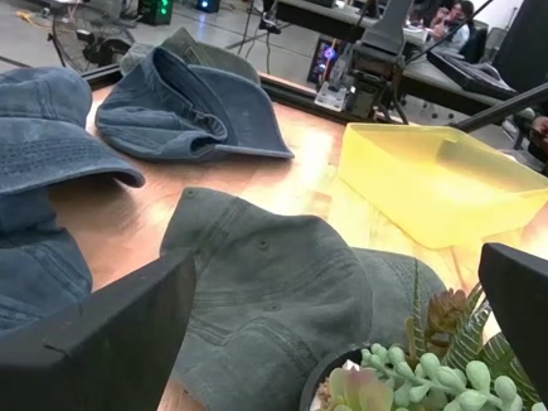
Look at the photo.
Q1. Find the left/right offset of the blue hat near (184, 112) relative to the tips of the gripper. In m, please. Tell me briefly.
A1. Close to 0.146 m to the left.

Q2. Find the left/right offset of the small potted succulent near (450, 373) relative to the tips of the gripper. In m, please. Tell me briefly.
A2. Close to 0.046 m to the right.

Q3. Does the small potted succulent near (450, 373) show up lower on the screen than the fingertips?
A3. Yes.

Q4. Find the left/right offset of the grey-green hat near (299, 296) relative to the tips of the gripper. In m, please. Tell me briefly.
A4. Close to 0.008 m to the left.

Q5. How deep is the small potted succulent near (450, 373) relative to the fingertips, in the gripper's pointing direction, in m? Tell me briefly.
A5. Roughly 0.018 m ahead of the tips.

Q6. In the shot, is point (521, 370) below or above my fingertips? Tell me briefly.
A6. Point (521, 370) appears below the fingertips in the shot.

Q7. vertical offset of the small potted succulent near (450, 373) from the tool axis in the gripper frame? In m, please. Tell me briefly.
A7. It's 0.057 m down.

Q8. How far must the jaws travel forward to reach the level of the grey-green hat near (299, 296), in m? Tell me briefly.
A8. Approx. 0.111 m.

